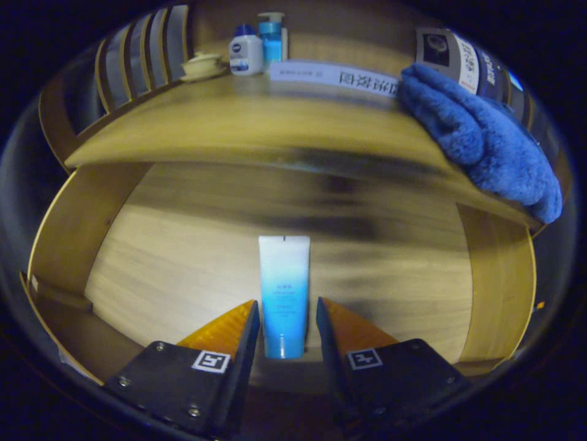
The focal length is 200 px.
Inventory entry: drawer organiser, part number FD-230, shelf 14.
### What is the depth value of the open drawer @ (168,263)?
16.0cm.

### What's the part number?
The part number is FD-230.

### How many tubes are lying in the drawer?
There is one tube in the drawer.

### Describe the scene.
A gripper with two black jaws and orange inner pads reaches over an open wooden drawer holding a white-to-blue tube. On the wooden surface above are a blue cloth, a few small bottles, a pale dish-like object and a white strip with printed characters.

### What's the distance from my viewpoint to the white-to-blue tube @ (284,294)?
The white-to-blue tube @ (284,294) sits about 12.7cm away.

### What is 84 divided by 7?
It's 12.

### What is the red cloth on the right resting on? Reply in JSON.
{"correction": "the cloth is blue, not red", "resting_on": "the wooden surface above the drawer"}

